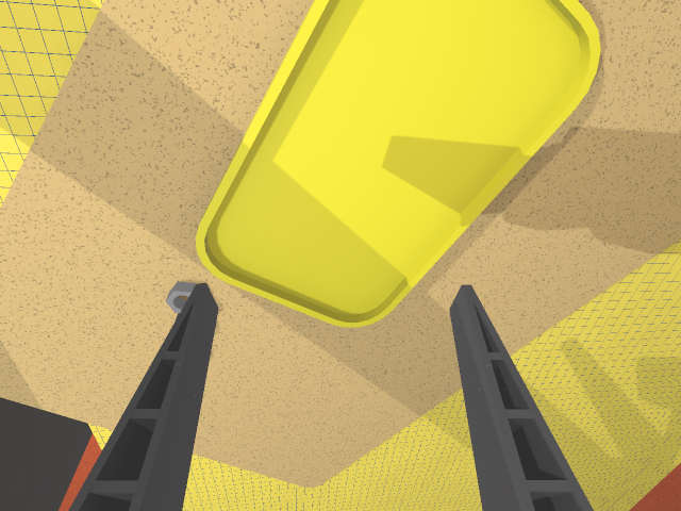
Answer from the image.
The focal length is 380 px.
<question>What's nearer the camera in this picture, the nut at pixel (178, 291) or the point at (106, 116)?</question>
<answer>the point at (106, 116)</answer>
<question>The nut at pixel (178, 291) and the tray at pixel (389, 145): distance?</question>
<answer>163 millimetres</answer>
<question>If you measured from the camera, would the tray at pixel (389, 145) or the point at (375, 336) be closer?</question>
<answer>the tray at pixel (389, 145)</answer>
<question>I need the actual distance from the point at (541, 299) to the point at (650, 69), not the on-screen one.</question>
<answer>170 millimetres</answer>
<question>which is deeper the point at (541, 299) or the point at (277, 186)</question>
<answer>the point at (541, 299)</answer>
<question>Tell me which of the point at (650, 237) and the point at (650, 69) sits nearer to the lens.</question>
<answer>the point at (650, 69)</answer>
